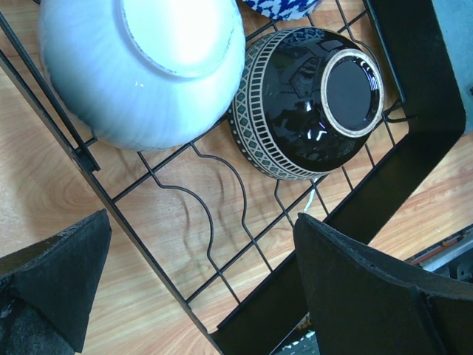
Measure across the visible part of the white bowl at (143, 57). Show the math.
True size ≈ 10.2 cm
Opposite edges: (46, 75), (241, 75)
Size in pixels = 241 - 46 = 195 px
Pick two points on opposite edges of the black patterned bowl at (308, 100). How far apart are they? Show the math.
True size ≈ 9.9 cm
Opposite edges: (288, 179), (329, 31)
Size in pixels = sqrt((329 - 288)^2 + (179 - 31)^2) = 154 px
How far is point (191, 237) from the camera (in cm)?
24.9
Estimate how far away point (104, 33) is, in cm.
13.5
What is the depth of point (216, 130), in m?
0.249
